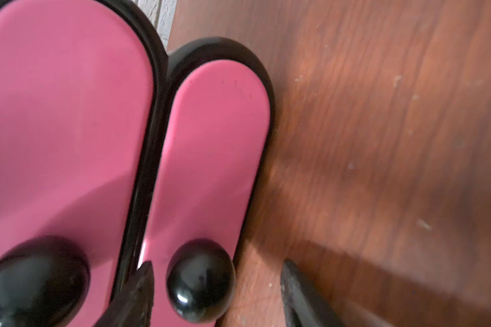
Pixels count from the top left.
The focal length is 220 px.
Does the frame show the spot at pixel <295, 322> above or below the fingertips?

Below.

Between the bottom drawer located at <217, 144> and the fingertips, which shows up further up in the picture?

The bottom drawer located at <217, 144>.

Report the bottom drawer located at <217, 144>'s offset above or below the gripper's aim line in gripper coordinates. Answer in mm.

up by 46

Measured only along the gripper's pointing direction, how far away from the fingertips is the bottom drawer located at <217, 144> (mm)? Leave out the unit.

24

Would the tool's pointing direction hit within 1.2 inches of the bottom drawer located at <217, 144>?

No.

